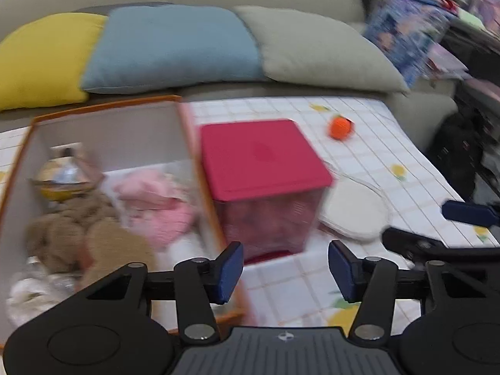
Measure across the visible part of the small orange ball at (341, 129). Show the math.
Actual size ≈ 4.7 cm
Endpoints: (329, 123), (351, 134)
Size in pixels = √((351 - 329)² + (134 - 123)²) = 25 px
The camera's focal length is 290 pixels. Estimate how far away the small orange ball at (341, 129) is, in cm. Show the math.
Depth = focal length × actual size / size in pixels = 290 × 4.7 / 25 = 54.5 cm
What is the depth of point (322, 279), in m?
0.330
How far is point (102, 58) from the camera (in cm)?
48.6
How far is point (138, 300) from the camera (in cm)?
7.1
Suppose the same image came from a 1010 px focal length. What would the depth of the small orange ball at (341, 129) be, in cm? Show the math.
Depth = focal length × actual size / size in pixels = 1010 × 4.7 / 25 = 189.9 cm
